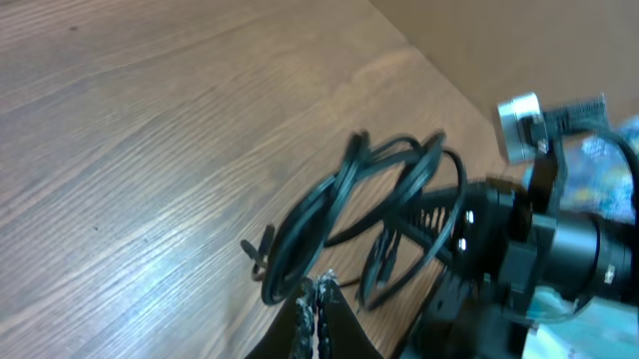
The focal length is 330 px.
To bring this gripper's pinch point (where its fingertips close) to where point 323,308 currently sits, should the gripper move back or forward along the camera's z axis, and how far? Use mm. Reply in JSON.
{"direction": "back", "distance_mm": 21}

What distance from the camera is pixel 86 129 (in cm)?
42.9

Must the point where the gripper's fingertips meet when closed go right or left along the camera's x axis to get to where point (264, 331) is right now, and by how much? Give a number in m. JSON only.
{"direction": "left", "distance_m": 0.071}

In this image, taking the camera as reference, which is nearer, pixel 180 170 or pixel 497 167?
pixel 180 170

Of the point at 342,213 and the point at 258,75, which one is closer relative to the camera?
the point at 342,213

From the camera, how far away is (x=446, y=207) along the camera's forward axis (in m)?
0.229

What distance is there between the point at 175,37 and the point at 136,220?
32.2 centimetres

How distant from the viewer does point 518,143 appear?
0.683ft

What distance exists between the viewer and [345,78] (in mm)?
658

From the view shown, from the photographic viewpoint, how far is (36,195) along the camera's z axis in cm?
37.7

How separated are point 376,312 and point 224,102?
0.406 meters

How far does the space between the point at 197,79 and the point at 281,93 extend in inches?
5.55

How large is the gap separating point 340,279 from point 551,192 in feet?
1.096

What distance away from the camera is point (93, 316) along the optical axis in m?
0.352

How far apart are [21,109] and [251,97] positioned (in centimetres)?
30.3

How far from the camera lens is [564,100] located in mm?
664

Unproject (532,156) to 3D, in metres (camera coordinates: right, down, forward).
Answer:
(0.136, -0.015, 0.207)

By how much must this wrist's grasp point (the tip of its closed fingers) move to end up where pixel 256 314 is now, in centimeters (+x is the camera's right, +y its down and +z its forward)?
(-8.2, 14.0, 32.2)

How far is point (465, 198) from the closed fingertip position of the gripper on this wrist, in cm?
16.5

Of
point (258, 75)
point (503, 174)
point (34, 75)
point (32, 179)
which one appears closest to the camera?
point (32, 179)

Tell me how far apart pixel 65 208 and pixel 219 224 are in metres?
0.179

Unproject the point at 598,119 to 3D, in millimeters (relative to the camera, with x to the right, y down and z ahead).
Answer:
(175, -38, 202)

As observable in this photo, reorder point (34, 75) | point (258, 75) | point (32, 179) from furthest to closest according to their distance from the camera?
point (258, 75) → point (34, 75) → point (32, 179)

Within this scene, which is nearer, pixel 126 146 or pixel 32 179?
pixel 32 179

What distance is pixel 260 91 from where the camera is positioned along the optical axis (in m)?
0.563

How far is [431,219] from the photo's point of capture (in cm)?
24.3

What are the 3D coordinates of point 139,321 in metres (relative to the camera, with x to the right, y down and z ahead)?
(-0.207, 0.161, 0.366)
